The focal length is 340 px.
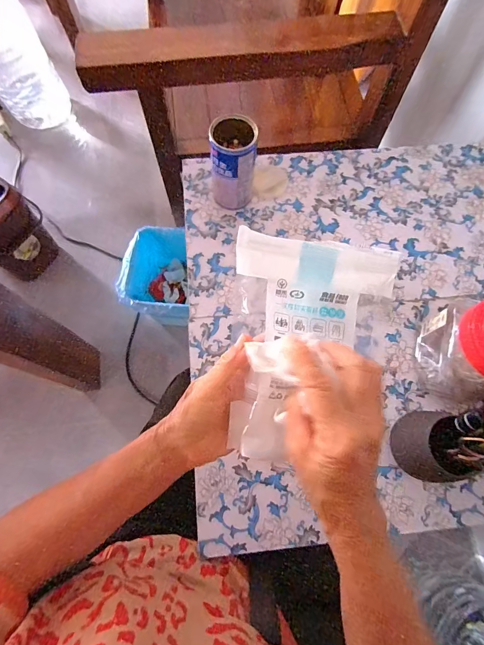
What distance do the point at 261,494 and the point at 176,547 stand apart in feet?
0.386

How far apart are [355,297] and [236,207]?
29.9 cm

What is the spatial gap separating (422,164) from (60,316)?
115.1 centimetres

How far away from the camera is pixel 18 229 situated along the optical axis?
0.965 metres

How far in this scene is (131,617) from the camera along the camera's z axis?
255 millimetres

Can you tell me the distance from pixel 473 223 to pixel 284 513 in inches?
20.87

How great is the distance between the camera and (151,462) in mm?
281

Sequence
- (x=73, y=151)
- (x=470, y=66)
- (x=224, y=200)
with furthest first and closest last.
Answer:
(x=73, y=151)
(x=470, y=66)
(x=224, y=200)

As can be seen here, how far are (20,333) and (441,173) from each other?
3.265 feet

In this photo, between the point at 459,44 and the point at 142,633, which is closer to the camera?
the point at 142,633

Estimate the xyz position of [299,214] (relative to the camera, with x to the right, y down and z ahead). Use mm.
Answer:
(94, -178, 557)

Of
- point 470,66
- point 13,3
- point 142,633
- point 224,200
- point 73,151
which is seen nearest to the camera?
point 142,633

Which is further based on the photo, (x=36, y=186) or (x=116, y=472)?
(x=36, y=186)

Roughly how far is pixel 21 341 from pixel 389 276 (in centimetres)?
91.5

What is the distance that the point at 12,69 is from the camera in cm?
122.6

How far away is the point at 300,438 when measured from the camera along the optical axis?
24.2cm

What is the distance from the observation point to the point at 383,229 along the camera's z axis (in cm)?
54.9

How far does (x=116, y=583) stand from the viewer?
284 mm

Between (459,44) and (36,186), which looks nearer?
(459,44)

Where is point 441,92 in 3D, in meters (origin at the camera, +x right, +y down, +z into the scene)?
(0.464, -0.534, 0.787)

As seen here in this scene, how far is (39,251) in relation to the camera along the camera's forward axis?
1060 mm

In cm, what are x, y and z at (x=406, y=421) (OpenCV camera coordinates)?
(20.6, 12.4, 42.6)

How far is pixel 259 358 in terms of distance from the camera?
0.264 metres
